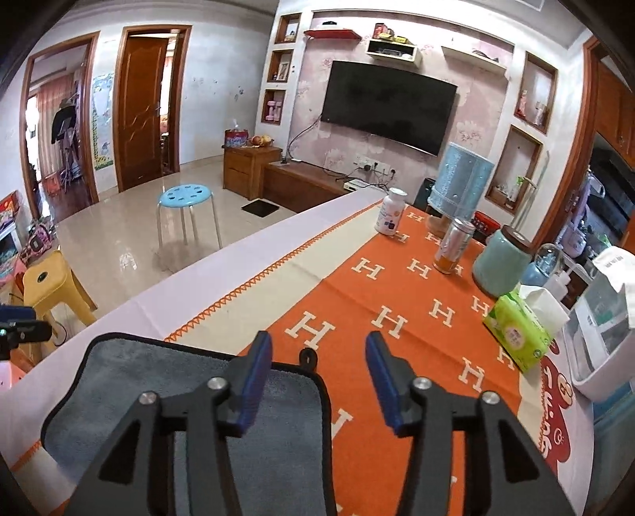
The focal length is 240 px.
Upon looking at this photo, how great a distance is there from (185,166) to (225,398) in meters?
3.553

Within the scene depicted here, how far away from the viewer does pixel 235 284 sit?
32.9cm

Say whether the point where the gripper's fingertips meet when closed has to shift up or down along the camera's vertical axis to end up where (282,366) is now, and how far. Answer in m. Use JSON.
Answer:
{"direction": "down", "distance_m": 0.058}

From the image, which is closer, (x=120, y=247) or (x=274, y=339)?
(x=274, y=339)

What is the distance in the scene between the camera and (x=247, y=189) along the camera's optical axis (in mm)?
2169

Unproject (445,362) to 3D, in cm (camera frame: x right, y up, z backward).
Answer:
(17.2, -12.1, -28.2)

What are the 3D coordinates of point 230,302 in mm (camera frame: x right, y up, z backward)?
(-115, -38, -302)

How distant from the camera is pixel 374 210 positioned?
61.7 cm

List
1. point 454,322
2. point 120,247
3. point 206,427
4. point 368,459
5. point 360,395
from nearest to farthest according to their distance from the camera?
point 206,427 → point 368,459 → point 360,395 → point 454,322 → point 120,247

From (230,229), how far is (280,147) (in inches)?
42.49

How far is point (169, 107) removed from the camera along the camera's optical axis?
2126 mm

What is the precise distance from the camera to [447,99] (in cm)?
123.8

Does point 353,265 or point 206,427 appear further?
point 353,265

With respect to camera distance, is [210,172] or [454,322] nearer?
[454,322]

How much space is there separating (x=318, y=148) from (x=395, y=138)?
0.787m

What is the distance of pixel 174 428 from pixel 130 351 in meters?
0.215

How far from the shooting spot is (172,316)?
0.862 feet

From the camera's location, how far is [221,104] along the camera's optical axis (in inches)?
101.73

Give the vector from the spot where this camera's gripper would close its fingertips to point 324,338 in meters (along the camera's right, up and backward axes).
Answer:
(0.006, -0.043, -0.157)

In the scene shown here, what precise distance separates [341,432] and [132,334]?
0.837 feet

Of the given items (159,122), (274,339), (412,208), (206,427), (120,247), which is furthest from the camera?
(159,122)

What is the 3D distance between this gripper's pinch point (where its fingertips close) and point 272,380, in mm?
123

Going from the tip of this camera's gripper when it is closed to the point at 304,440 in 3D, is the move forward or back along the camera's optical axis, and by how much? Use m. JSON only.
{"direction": "forward", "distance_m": 0.046}

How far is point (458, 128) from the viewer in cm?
135.3

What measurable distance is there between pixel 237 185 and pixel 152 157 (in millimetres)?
1580

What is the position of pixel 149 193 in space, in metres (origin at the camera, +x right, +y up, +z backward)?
(-1.863, 0.879, -2.086)

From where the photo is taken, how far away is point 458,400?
0.224 ft
